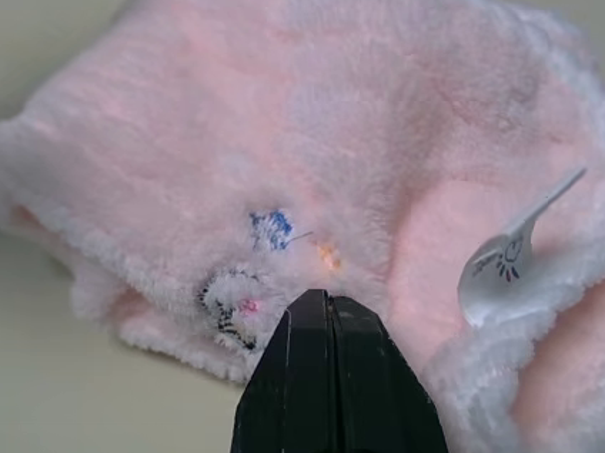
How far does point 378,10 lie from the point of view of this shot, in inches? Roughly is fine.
~6 inches.
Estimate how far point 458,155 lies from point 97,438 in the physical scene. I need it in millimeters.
~116 millimeters.
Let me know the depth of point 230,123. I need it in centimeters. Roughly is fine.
~15 centimeters.
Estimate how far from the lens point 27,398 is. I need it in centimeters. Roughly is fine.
~14 centimeters.
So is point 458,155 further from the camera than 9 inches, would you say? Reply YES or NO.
NO.
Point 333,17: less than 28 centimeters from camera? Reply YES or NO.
YES.
